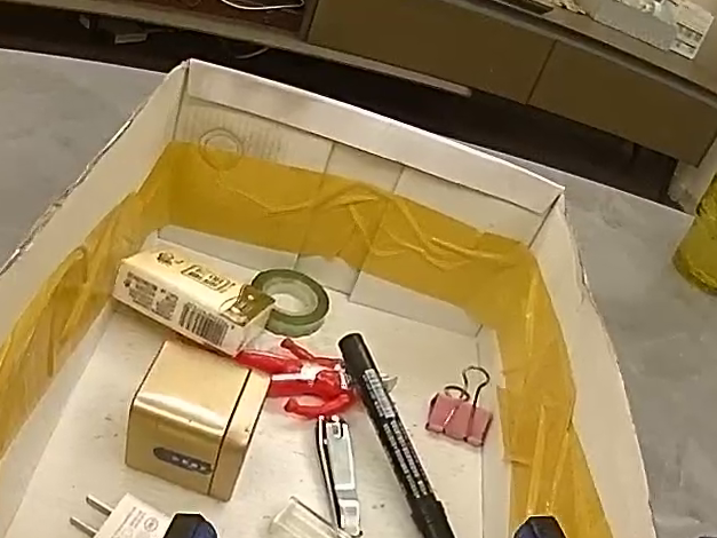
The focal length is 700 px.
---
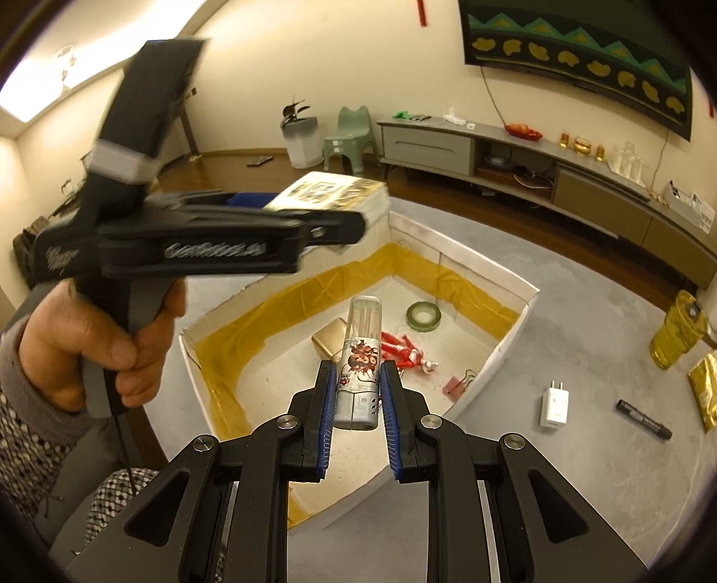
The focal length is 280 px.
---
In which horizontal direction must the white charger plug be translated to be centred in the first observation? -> Right
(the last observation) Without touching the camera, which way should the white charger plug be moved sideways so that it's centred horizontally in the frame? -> Left
